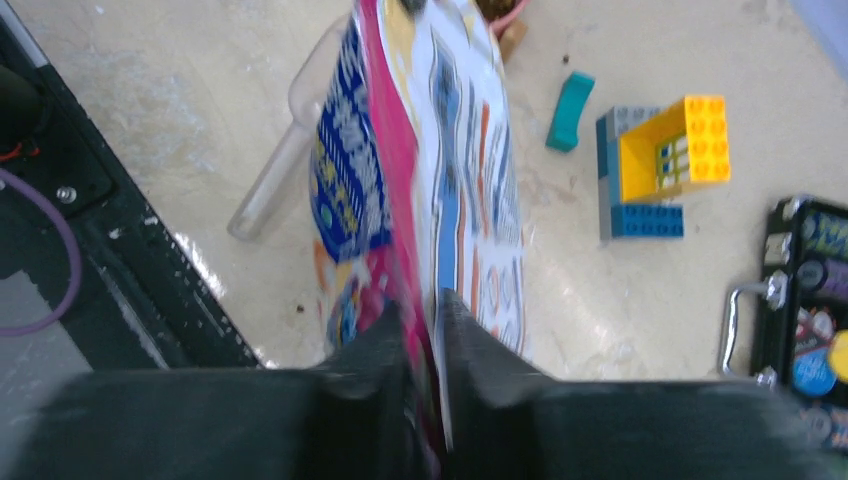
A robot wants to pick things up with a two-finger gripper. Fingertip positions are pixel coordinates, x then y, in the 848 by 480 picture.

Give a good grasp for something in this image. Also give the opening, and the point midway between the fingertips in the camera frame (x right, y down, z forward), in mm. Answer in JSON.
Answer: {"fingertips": [[541, 81], [604, 97]], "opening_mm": 70, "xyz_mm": [146, -162, 448]}

